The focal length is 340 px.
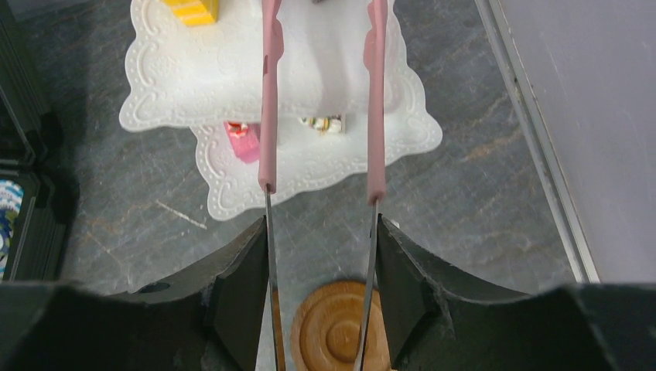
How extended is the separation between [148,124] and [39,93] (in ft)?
0.636

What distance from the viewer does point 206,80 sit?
0.240 m

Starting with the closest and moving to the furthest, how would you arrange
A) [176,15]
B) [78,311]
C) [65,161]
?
[78,311]
[176,15]
[65,161]

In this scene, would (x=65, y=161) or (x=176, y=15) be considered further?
(x=65, y=161)

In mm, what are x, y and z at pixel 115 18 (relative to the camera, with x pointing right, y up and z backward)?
(-272, 217, -427)

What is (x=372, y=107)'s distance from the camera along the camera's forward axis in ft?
0.490

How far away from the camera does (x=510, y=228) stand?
1.063 ft

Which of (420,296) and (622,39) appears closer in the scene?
(420,296)

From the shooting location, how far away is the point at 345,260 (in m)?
0.338

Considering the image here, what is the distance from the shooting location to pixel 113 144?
395 mm

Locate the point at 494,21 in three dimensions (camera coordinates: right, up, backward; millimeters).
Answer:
(189, 186, -373)

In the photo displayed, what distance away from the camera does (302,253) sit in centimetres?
34.4

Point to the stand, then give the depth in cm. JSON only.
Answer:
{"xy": [193, 85], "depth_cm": 24.2}

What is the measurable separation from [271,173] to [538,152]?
1.006 ft

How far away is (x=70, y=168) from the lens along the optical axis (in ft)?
1.299

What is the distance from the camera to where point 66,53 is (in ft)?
1.399

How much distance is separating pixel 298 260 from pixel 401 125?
172 millimetres

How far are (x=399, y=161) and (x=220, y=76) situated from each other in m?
0.195
